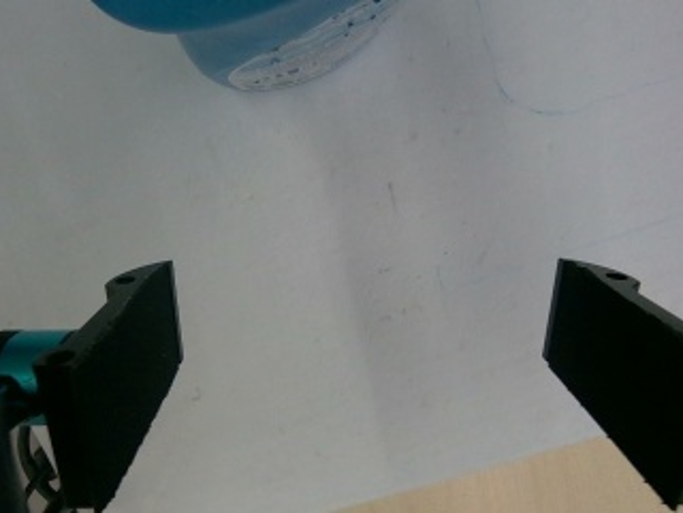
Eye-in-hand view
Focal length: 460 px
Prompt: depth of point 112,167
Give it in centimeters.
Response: 22.4 centimeters.

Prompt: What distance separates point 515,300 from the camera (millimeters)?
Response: Maybe 262 millimeters.

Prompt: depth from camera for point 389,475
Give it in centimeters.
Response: That's 28.5 centimeters.

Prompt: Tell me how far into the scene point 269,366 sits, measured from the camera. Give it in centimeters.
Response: That's 25.9 centimeters.

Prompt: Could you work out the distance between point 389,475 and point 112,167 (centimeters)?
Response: I'd say 23.7 centimeters.

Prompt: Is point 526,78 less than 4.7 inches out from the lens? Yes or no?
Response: No.

